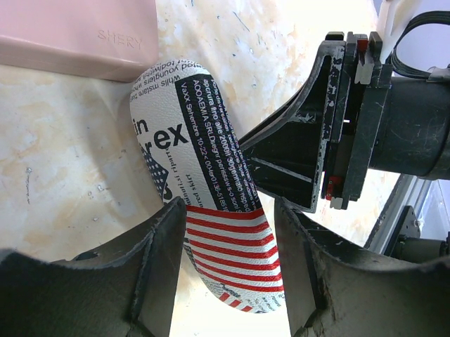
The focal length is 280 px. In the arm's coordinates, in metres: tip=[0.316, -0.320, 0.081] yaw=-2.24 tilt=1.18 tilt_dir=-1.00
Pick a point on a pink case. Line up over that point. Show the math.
Pink case: pixel (77, 31)
Where the gripper would land: (229, 204)
Offset right in the picture ~ -0.078 m
Offset up in the picture ~ 0.087 m
Picture right, in the arm's axes = (cos(yaw), sin(yaw)) = (cos(-2.24), sin(-2.24)) = (-0.620, -0.784)
Picture up, in the arm's axes = (-sin(yaw), cos(yaw)) = (0.784, -0.620)
Move = offset right * picture right + offset up * picture up = -0.078 * (-0.620, -0.784) + 0.087 * (0.784, -0.620) = (0.117, 0.007) m
New position = tip + move = (0.316, -0.320) + (0.117, 0.007) = (0.433, -0.313) m
Length of the move = sqrt(0.117**2 + 0.007**2) = 0.117 m
Lined up to begin with (within 0.02 m)? 0.117 >= 0.02, so no
